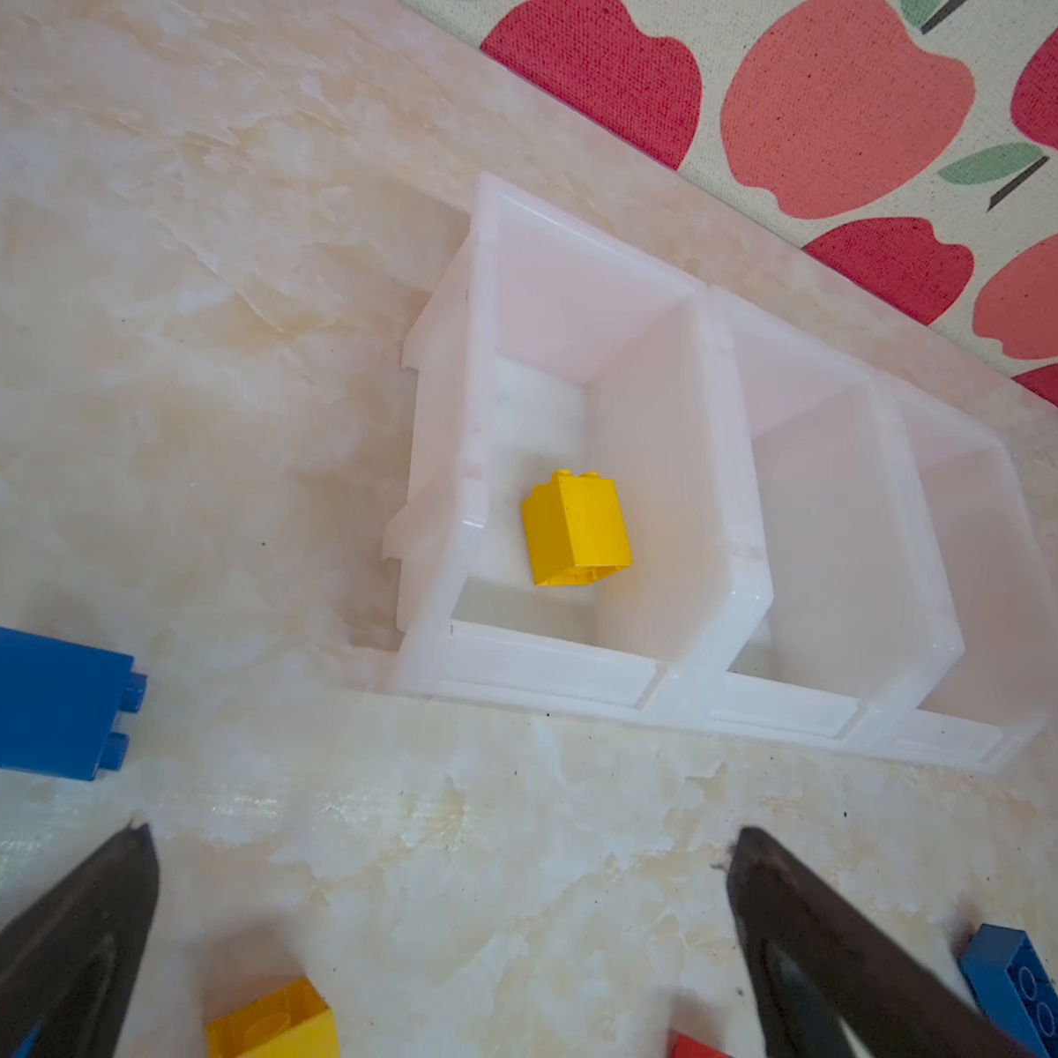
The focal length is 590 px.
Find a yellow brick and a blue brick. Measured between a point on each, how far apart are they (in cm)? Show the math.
Yellow brick: at (573, 516), depth: about 25.5 cm
Blue brick: at (38, 699), depth: about 15.7 cm
Gap across the image: about 17.0 cm
Depth gap = 25.5 - 15.7 = 9.8 cm
Straight-line distance = sqrt(gap across the image^2 + depth gap^2) = sqrt(17.0^2 + 9.8^2) = 19.6 cm
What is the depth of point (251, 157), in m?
0.287
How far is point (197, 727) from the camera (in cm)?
19.9
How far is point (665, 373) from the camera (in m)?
0.275
